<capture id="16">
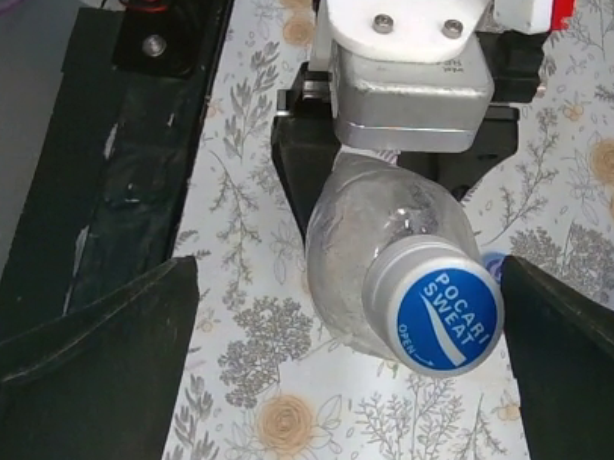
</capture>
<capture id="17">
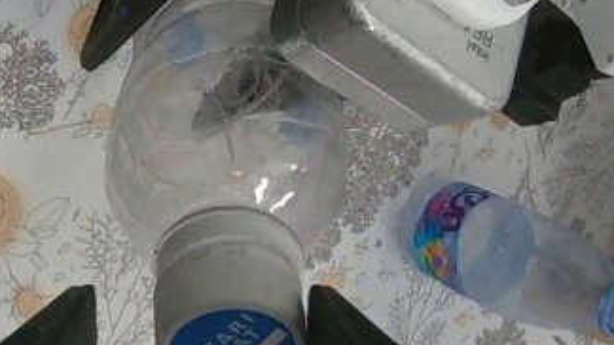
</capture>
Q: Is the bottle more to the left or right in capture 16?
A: right
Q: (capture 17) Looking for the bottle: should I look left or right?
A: right
